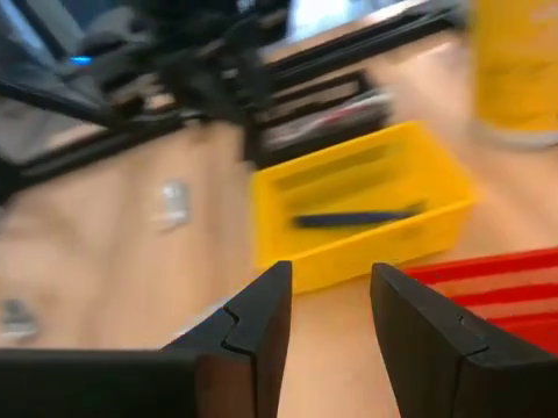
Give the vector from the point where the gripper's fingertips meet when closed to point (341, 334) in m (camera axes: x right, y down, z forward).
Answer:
(0.026, 0.070, 0.155)

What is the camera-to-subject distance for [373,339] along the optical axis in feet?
0.831

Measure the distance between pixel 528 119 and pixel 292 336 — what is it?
27.1 centimetres

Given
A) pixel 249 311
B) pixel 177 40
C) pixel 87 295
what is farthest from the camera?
pixel 87 295

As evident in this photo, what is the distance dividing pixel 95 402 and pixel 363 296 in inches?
10.28

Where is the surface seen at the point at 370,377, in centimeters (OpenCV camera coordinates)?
(5.9, 10.8, 23.6)

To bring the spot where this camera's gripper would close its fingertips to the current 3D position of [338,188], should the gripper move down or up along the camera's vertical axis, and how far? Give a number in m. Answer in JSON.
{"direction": "up", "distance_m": 0.038}

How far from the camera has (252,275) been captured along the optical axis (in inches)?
13.07

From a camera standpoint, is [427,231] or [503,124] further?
[503,124]

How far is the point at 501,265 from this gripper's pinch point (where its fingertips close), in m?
0.147

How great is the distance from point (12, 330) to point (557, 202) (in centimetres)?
49.6

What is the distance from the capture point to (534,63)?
28.0 cm

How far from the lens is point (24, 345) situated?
0.363 meters

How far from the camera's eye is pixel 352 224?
0.323 metres

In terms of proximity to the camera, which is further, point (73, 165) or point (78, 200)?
point (73, 165)

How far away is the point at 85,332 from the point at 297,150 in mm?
256

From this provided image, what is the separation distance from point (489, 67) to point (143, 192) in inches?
16.14

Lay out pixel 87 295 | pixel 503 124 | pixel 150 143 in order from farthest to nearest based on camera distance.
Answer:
pixel 150 143
pixel 87 295
pixel 503 124

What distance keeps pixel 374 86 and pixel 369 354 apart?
11.33 inches

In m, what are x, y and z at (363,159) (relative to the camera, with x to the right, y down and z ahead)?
(0.076, -0.044, 0.334)

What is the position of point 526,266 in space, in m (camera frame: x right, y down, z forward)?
(0.140, 0.033, 0.203)

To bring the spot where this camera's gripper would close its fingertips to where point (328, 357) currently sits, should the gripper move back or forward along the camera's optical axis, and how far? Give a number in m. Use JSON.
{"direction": "forward", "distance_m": 0.147}

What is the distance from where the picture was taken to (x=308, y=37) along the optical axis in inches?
26.41

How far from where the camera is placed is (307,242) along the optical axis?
0.336 m

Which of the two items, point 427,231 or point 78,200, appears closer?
point 427,231

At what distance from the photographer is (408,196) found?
33.2 centimetres

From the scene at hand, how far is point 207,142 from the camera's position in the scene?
1.760ft
